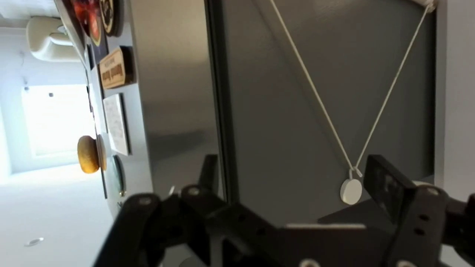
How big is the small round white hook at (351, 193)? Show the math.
Real span ≈ 3.3 cm
Edges: (351, 179), (351, 204)
Span in pixels = 204 − 179 = 25 px
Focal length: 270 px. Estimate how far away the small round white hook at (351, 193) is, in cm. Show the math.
Depth = focal length × real span / span in pixels = 270 × 3.3 / 25 = 35.6 cm
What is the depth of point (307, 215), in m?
0.32
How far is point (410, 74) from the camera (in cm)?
39.3
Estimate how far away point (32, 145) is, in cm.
328.7
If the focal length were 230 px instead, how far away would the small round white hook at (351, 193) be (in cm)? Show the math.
Depth = focal length × real span / span in pixels = 230 × 3.3 / 25 = 30.4 cm
